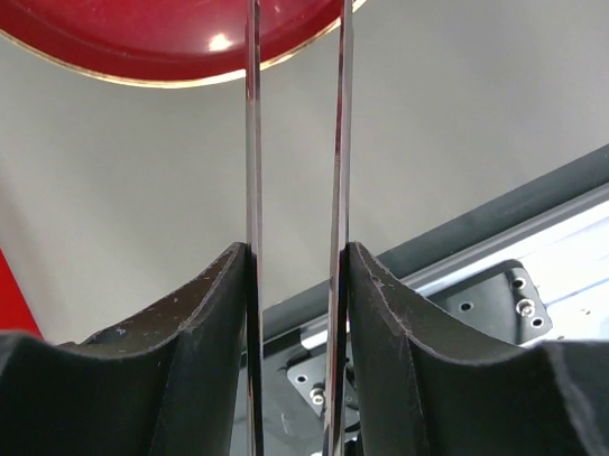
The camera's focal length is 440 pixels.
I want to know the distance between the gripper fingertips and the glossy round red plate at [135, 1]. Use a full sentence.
From the fingertips, the distance to the glossy round red plate at [135, 1] comes to 0.185 metres.
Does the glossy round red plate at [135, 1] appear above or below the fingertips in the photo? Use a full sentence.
In the photo, the glossy round red plate at [135, 1] is above the fingertips.
